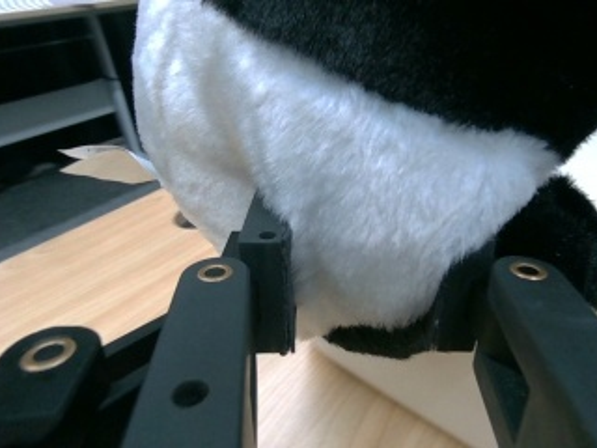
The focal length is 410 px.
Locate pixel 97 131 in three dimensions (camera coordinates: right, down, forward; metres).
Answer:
(-1.022, -0.474, 2.143)

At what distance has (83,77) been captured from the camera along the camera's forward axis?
189.4cm

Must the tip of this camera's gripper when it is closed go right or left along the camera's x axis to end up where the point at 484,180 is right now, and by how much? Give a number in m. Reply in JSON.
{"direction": "right", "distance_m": 0.024}

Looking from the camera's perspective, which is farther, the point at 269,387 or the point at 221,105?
the point at 269,387

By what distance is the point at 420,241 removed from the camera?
0.08m

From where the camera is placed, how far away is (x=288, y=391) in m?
0.27

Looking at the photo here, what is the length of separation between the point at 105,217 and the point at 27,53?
178.8cm

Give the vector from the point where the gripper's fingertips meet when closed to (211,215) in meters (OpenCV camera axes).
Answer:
(-0.038, 0.002, 0.018)

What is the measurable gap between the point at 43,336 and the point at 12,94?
227.6 cm

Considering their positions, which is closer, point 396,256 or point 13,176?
point 396,256

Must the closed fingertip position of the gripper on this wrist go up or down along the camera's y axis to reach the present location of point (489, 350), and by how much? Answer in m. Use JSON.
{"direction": "down", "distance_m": 0.029}

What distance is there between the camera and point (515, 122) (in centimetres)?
7.4

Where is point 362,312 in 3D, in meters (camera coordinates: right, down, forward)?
(0.015, 0.021, 0.094)

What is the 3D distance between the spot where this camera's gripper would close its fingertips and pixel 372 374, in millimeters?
168

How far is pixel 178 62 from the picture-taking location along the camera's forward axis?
103mm

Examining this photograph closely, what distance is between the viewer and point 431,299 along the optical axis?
0.09m

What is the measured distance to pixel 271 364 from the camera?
0.29 meters

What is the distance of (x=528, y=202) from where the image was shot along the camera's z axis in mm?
84

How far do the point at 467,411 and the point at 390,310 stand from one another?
0.15 meters

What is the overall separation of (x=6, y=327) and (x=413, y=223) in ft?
1.24

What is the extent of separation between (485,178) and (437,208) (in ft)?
0.04

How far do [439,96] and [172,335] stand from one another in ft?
0.20

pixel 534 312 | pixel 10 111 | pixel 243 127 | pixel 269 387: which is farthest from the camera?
pixel 10 111

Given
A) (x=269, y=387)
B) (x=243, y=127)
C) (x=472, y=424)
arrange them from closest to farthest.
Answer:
(x=243, y=127) → (x=472, y=424) → (x=269, y=387)

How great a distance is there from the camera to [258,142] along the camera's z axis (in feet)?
0.30

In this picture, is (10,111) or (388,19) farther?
(10,111)

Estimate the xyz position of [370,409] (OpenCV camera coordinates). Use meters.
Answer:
(0.046, 0.119, 0.256)
